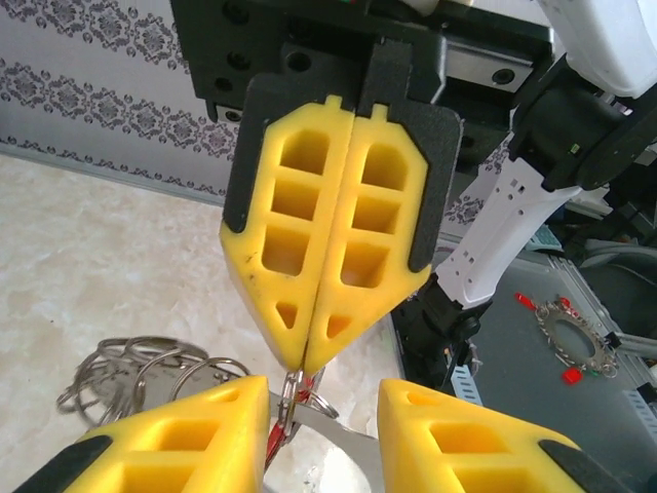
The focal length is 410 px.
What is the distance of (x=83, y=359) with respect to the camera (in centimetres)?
43.5

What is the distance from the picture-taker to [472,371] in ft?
2.059

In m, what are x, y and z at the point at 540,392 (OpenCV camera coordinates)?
(0.353, 0.231, 0.646)

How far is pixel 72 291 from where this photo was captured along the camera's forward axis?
0.487m

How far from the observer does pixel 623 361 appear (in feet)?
2.598

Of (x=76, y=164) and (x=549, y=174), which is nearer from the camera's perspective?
(x=549, y=174)

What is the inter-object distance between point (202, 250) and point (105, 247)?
0.432 feet

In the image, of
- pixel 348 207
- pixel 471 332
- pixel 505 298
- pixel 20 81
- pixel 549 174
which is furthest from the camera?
pixel 505 298

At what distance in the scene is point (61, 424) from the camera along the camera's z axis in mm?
384

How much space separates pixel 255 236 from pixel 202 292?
0.490 meters

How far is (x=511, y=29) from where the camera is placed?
0.108 metres

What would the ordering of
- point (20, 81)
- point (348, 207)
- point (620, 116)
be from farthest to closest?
point (20, 81) > point (620, 116) > point (348, 207)

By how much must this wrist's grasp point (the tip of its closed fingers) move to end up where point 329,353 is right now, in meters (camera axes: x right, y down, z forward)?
(0.001, -0.010, 0.001)

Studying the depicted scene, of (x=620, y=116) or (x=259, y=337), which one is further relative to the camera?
(x=259, y=337)

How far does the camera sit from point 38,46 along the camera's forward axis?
1.938ft

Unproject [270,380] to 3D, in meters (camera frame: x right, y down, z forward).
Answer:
(-0.063, 0.161, 0.497)

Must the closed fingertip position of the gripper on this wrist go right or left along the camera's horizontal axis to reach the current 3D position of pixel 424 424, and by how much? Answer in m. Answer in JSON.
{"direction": "right", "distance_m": 0.017}

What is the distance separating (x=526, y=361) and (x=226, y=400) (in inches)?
28.78

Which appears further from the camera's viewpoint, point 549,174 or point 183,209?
point 183,209

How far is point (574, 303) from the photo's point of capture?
88.0 cm

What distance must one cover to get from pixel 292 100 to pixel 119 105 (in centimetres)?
68.0

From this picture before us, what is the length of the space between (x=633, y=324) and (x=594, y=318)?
0.357 metres

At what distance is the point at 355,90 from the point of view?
0.324ft

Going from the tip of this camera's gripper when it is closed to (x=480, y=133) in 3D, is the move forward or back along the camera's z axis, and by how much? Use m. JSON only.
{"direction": "forward", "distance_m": 0.035}

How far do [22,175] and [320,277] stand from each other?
67.4 cm

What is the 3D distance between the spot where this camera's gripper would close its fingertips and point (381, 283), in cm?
2.9

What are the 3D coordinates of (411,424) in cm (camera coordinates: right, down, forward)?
(1.5, 3.0, 7.0)
